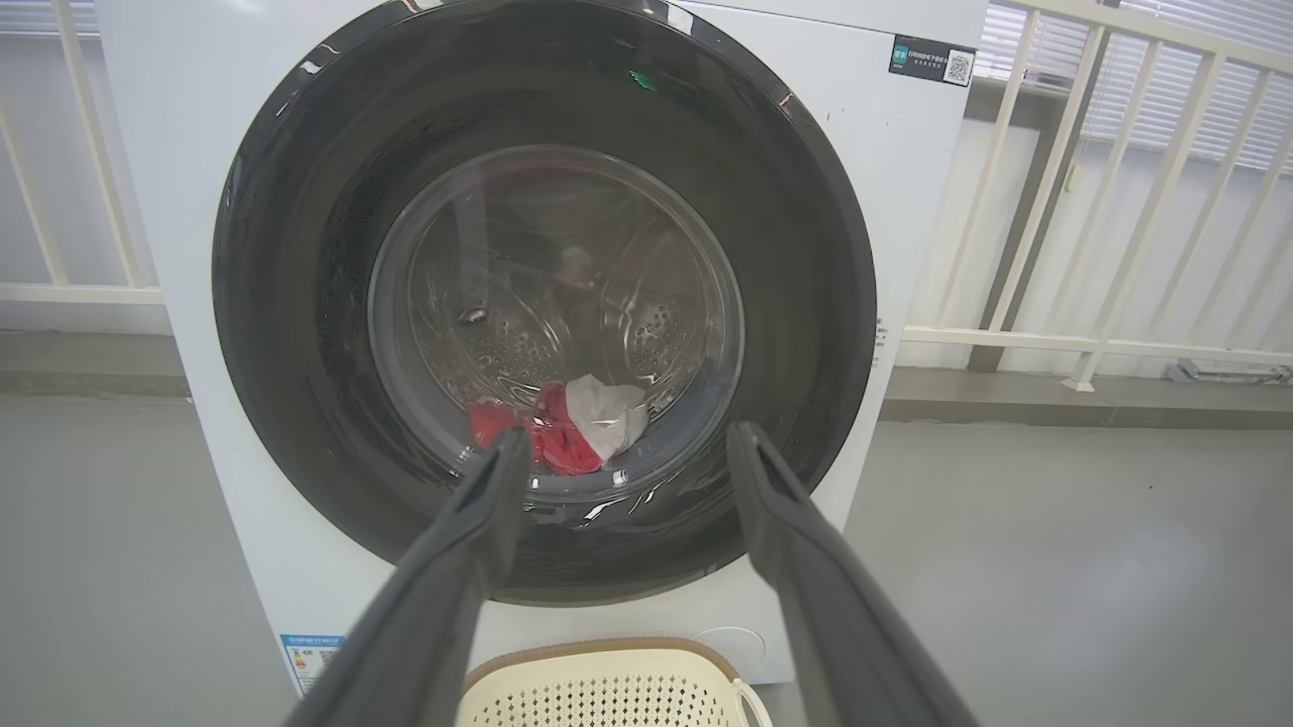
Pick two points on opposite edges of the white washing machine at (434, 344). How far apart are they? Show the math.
Physical size ≈ 57.7 cm
Endpoints: (178, 344), (895, 344)
Size in pixels = 895 - 178 = 717 px
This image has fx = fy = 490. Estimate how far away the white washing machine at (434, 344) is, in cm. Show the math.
Depth = focal length × physical size / size in pixels = 490 × 57.7 / 717 = 39.4 cm
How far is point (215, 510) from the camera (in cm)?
80.7
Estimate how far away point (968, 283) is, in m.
1.426
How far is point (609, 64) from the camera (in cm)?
30.0
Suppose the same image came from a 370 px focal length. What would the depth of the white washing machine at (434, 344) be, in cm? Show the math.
Depth = focal length × physical size / size in pixels = 370 × 57.7 / 717 = 29.8 cm
